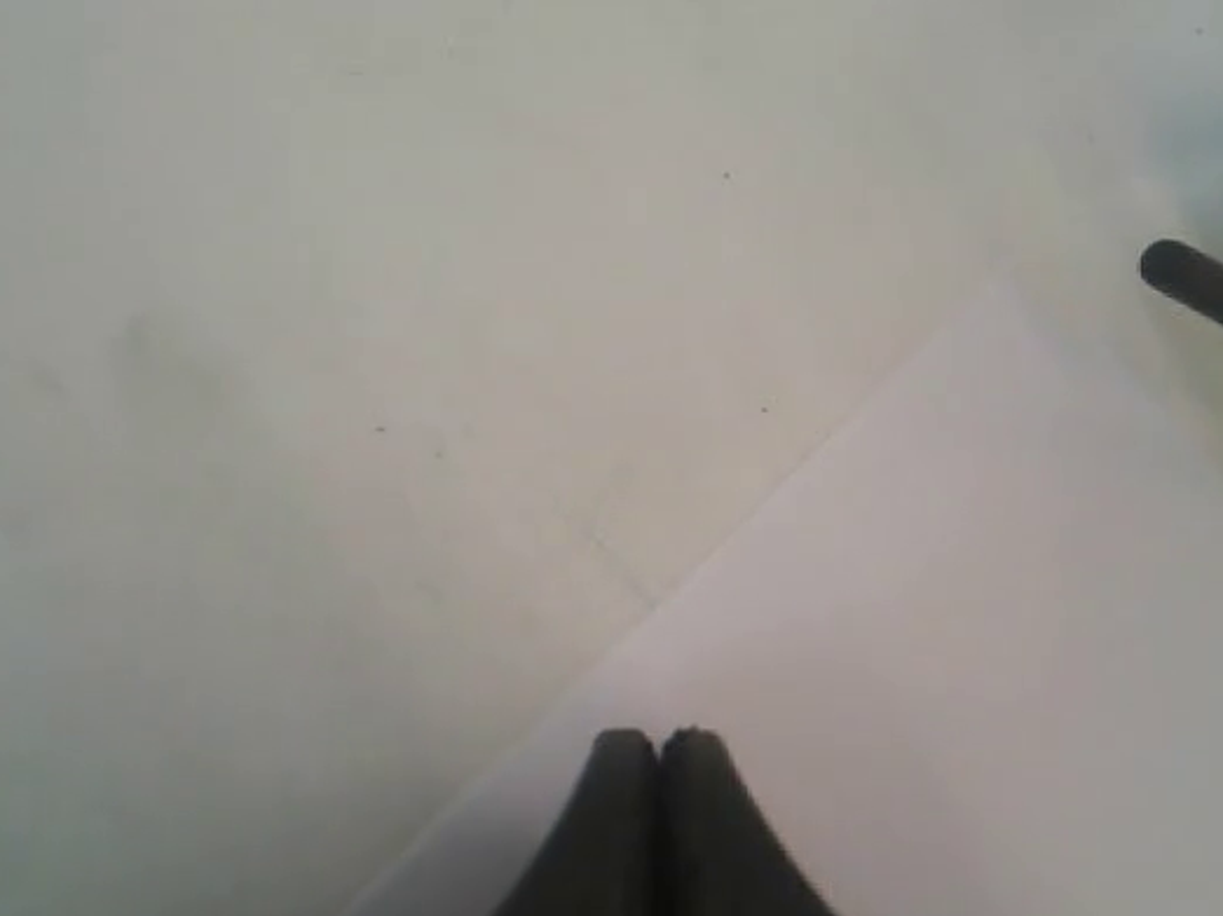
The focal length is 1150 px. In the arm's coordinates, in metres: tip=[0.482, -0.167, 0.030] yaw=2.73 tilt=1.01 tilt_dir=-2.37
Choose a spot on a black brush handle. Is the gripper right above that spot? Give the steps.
Black brush handle: pixel (1179, 270)
Spot straight below the gripper: (636, 827)
Gap right in the picture: about 0.103 m
Gap up in the picture: about 0.114 m
Picture right, in the arm's axes = (cos(yaw), sin(yaw)) = (cos(2.73), sin(2.73)) = (-0.916, 0.400)
Picture up, in the arm's axes = (-sin(yaw), cos(yaw)) = (-0.400, -0.916)
Move = gap right * picture right + gap up * picture up = 0.103 * (-0.916, 0.400) + 0.114 * (-0.400, -0.916) = (-0.140, -0.063) m
New position = tip + move = (0.482, -0.167) + (-0.140, -0.063) = (0.342, -0.230) m
Length of the move = sqrt((-0.140)^2 + (-0.063)^2) = 0.154 m
Lined up (within 0.02 m)? 0.154 >= 0.02, so no
